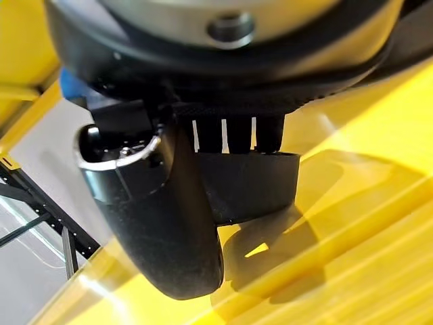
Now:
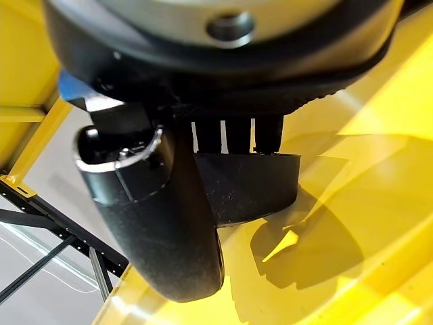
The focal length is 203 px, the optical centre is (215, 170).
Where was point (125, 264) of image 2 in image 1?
[95, 248]
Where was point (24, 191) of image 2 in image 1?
[8, 163]
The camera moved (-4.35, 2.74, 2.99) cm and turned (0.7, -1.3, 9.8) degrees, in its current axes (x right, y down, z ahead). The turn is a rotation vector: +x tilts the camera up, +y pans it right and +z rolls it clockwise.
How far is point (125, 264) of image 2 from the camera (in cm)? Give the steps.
In image 1: (95, 248)
Lens distortion: small
Corrected for the turn = (95, 248) rotated by (-0.7, 1.3, -9.8) degrees = (116, 269)
Disparity in x = 116 - 125 = -9 px, too small to triangulate
Depth by eye ≈ 60.3 cm
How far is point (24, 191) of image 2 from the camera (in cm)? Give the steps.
In image 1: (8, 163)
Lens distortion: small
Corrected for the turn = (8, 163) rotated by (-0.7, 1.3, -9.8) degrees = (19, 200)
Disparity in y = 200 - 191 = 9 px, too small to triangulate
Depth by eye ≈ 52.4 cm
